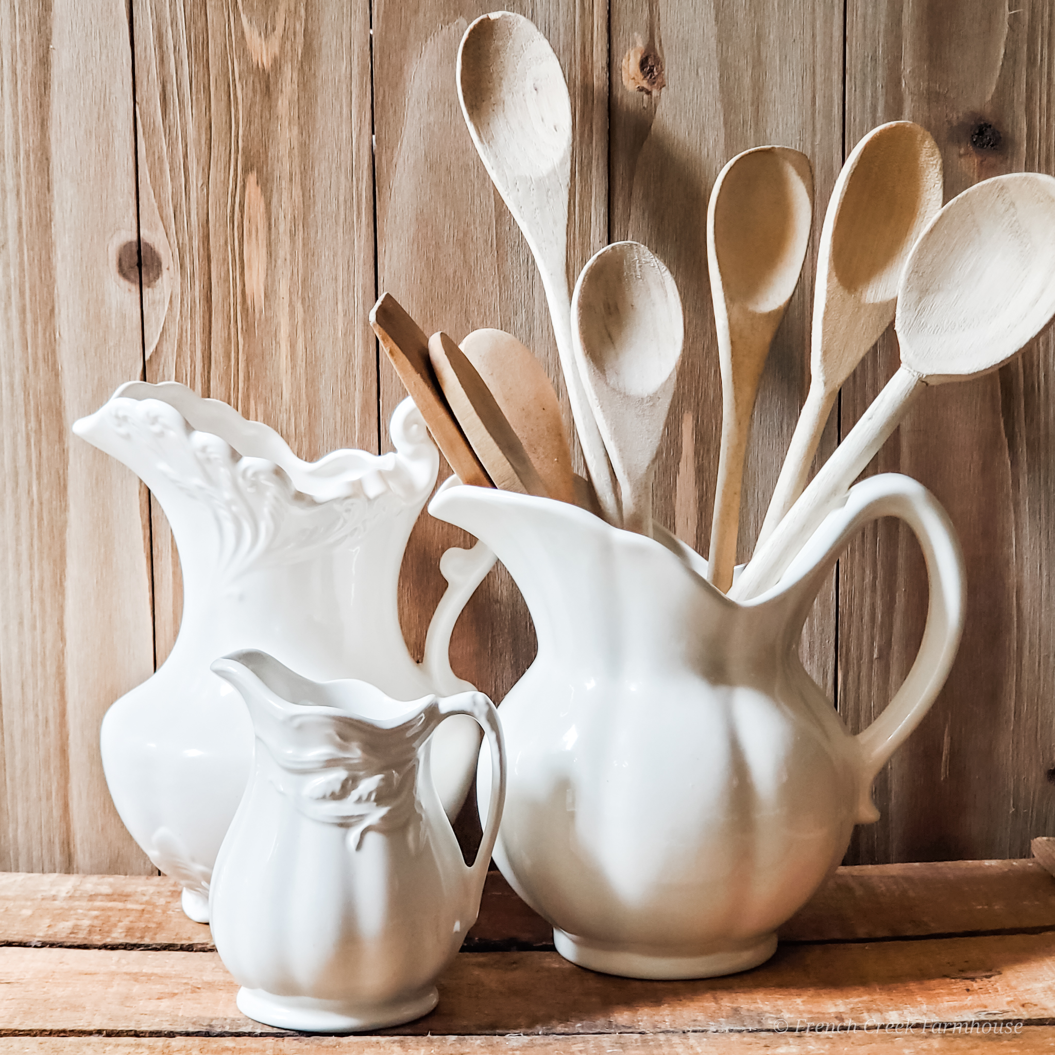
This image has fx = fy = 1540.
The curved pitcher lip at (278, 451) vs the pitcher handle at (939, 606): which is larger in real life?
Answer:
The curved pitcher lip is bigger.
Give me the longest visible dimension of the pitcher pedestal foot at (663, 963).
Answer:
Best guess, 8 cm.
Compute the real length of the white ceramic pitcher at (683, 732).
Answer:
I'd say 20 cm.
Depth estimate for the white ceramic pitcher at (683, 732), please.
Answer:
About 57 cm from the camera.
